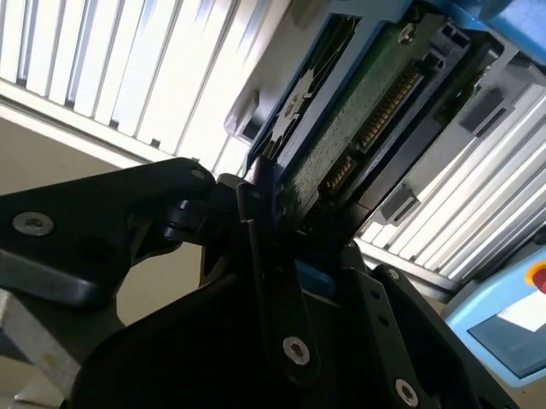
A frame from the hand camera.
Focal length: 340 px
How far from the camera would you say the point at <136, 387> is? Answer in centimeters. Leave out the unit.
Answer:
5.5
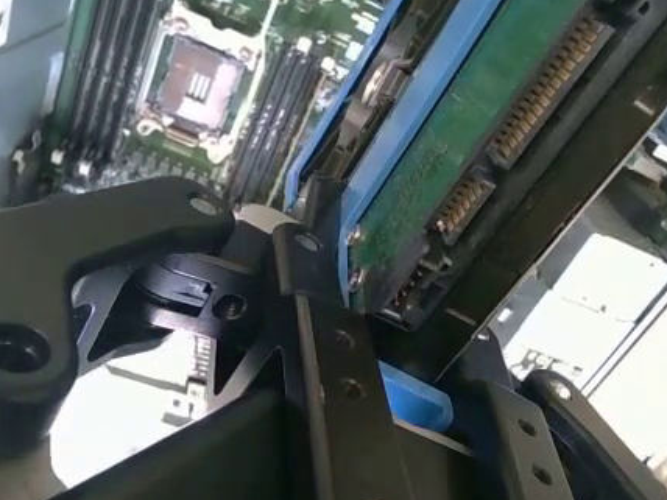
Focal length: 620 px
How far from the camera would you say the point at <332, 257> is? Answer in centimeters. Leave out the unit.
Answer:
11.6
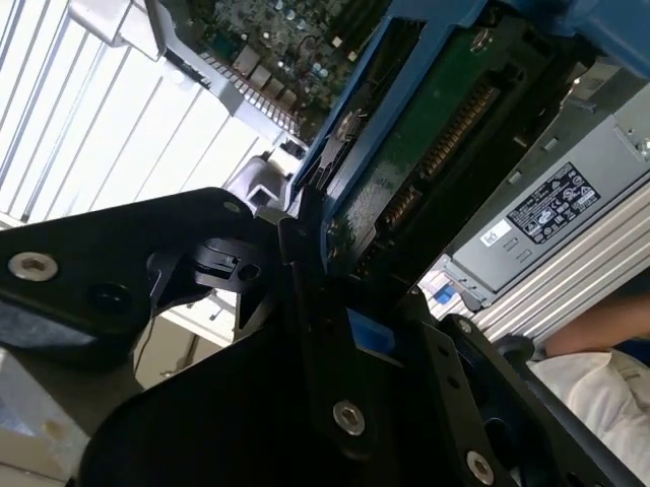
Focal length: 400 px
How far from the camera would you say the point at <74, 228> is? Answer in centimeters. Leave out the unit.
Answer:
7.9
